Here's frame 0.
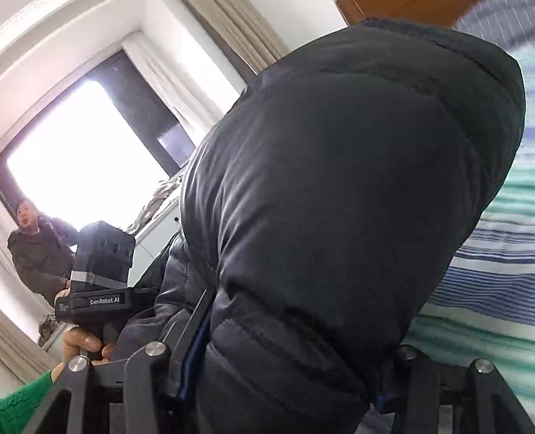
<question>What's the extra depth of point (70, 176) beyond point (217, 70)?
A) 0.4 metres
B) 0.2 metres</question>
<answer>A</answer>
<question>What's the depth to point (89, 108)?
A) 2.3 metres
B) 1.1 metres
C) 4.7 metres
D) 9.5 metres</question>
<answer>A</answer>
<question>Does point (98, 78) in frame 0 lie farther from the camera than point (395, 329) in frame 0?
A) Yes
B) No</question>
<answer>A</answer>
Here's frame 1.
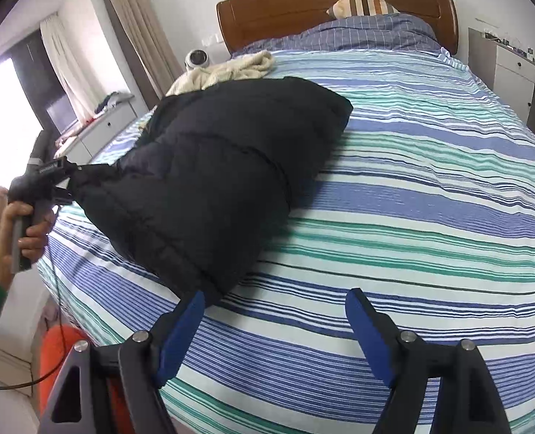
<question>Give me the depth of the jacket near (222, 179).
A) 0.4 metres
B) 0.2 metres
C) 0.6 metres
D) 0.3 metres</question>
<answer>B</answer>
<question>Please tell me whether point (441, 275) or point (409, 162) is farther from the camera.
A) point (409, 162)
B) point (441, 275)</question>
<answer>A</answer>
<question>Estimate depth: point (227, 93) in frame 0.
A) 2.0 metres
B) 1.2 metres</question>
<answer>A</answer>
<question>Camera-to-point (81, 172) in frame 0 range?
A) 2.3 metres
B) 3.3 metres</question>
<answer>A</answer>
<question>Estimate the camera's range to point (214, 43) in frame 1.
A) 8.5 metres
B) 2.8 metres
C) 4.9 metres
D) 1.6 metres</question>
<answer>D</answer>
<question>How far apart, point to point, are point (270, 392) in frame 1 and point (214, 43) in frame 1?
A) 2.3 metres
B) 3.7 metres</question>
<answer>A</answer>
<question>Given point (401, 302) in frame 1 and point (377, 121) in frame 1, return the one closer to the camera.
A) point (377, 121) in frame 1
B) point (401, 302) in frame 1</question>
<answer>B</answer>
